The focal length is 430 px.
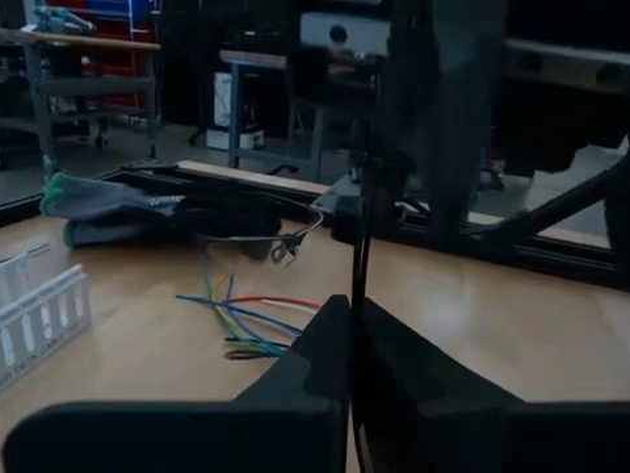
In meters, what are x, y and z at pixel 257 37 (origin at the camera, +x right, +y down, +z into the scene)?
(-0.502, -1.749, 3.740)

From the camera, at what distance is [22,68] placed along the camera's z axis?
3.077 m

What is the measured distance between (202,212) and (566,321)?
0.346 metres

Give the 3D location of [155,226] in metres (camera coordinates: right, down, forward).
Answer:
(-0.155, -0.010, 0.413)

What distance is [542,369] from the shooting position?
1.022 ft

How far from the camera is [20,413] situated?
0.231m

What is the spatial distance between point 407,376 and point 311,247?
0.406 metres

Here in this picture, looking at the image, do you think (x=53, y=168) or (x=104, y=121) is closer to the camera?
(x=53, y=168)

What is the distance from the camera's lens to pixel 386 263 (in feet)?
1.481

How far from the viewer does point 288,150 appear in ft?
11.518

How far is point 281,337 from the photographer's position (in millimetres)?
316

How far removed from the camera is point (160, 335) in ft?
1.002

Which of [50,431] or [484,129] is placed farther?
[484,129]

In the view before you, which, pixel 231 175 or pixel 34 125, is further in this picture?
pixel 34 125

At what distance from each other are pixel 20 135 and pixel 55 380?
3.884 meters

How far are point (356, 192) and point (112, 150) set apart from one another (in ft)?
12.235

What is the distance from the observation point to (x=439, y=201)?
3.09 inches
